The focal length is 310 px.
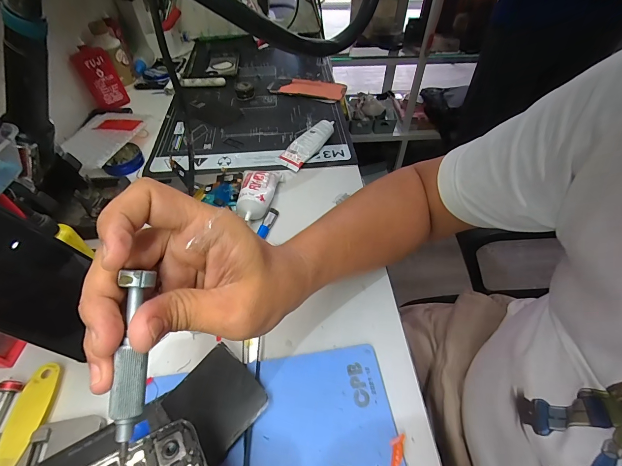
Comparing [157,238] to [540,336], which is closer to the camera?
[157,238]

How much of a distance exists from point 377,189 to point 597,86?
0.189 metres

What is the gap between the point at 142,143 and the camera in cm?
54.4

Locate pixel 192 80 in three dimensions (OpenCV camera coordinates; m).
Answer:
(-0.253, -0.327, 0.666)

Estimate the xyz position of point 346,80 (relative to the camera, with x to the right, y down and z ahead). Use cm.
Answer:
(25.2, -107.8, 219.4)

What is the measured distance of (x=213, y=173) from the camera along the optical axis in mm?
485

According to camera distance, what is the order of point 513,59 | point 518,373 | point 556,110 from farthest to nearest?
point 513,59 > point 518,373 > point 556,110

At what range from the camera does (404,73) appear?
97.09 inches

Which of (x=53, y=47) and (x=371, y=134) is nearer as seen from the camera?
(x=53, y=47)

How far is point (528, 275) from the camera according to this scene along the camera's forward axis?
106.4 cm

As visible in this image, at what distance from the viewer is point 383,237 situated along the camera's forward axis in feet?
1.069

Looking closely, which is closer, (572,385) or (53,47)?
(572,385)

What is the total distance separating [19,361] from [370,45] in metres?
1.442

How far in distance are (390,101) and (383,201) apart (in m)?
1.231

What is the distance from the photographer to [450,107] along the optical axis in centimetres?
139.5

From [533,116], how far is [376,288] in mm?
218

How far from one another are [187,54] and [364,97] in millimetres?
838

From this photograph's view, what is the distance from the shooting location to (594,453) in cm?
23.6

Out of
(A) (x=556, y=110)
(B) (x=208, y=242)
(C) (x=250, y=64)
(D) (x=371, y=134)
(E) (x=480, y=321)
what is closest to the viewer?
(B) (x=208, y=242)

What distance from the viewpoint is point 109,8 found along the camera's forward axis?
2.311 ft

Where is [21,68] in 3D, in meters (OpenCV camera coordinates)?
(-0.260, -0.149, 0.280)

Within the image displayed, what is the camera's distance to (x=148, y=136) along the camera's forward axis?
0.552 metres

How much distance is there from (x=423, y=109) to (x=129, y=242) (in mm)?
1483
